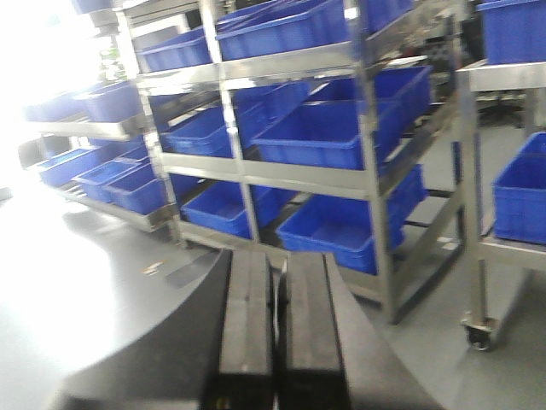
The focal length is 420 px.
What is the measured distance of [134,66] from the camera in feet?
6.772

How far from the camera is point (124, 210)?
2.567m

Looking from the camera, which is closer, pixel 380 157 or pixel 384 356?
pixel 384 356

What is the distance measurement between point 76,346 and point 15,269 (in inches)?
44.74

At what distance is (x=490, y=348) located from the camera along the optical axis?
1.338m

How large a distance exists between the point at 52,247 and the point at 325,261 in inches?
121.27

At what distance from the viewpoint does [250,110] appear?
6.695 ft

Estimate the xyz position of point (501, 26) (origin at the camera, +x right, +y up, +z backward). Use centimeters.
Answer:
(57.7, 38.8, -103.5)

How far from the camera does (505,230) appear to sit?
1249 mm

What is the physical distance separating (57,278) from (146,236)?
0.557 metres

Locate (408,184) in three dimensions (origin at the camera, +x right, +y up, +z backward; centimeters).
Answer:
(60.5, 0.2, -177.6)

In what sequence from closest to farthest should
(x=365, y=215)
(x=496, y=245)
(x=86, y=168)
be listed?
(x=496, y=245) < (x=365, y=215) < (x=86, y=168)

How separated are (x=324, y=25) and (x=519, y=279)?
47.80 inches

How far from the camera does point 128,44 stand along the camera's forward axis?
2.021 meters

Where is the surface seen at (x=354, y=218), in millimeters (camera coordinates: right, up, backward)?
(398, -145, -1861)

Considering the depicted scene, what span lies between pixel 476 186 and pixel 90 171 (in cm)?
264.4

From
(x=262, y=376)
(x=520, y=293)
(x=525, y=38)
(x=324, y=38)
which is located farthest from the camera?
(x=520, y=293)

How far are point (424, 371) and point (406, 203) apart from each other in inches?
26.83

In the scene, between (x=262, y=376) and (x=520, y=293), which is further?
(x=520, y=293)

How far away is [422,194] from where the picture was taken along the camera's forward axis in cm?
187.7

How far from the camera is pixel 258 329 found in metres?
0.081

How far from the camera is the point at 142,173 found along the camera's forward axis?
2738 mm
